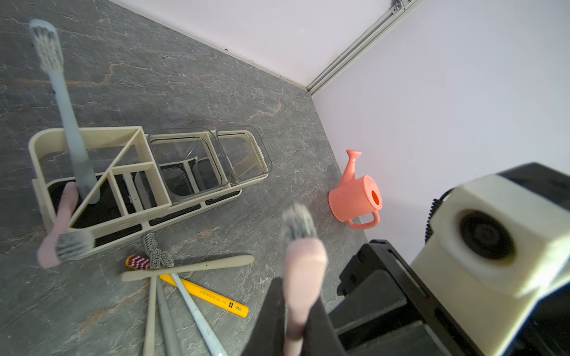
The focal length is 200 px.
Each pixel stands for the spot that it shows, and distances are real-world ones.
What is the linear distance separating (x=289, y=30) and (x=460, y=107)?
521 millimetres

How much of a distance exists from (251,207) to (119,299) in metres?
0.216

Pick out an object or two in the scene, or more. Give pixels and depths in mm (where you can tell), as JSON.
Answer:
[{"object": "toothbrush holder", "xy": [101, 132], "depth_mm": 175}, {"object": "pale blue toothbrush", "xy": [70, 123], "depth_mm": 150}, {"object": "clear cups", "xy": [185, 140]}]

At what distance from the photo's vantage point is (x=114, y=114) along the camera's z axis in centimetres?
28.6

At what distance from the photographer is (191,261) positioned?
0.283 m

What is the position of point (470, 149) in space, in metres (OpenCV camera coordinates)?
(0.507, -0.066, 0.555)

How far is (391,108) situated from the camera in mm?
666

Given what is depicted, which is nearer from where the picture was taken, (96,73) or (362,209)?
(96,73)

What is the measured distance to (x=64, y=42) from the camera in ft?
0.907

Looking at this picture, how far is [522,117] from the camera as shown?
0.492m

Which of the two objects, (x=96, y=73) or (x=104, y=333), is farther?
(x=96, y=73)

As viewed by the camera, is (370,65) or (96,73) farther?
(370,65)

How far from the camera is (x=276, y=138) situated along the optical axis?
52.9cm

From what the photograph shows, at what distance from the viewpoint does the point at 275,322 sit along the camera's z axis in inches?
2.68

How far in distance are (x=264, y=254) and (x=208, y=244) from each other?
106 mm

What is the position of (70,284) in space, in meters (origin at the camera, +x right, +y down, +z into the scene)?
(-0.218, 0.102, 0.200)

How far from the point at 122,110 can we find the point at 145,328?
0.897ft

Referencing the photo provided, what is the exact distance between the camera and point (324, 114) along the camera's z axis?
0.806m
